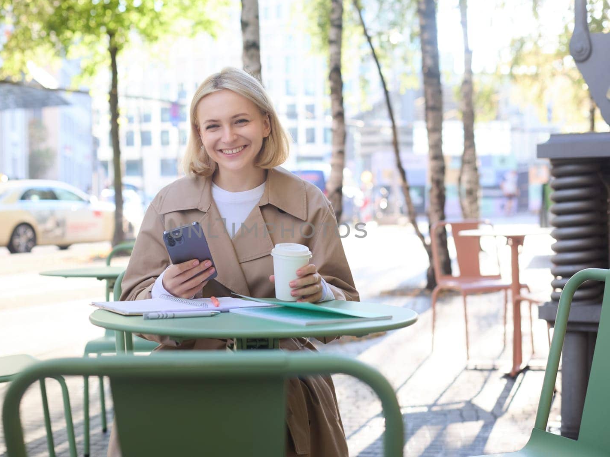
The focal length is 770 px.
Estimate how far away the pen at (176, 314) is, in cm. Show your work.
Opposite edges: (142, 316), (218, 313)
Real span across the line of sight ≈ 21.3 cm
Span in the image = √((218 − 142)² + (316 − 313)²) = 76 px
Depth = focal length × real span / span in the image = 770 × 21.3 / 76 = 215.8 cm
